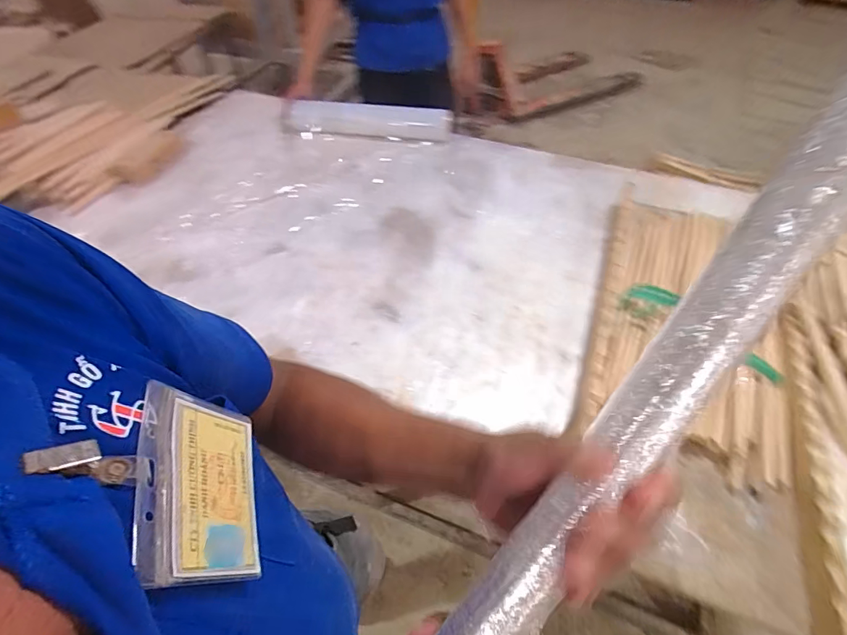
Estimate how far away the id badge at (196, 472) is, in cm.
22.9
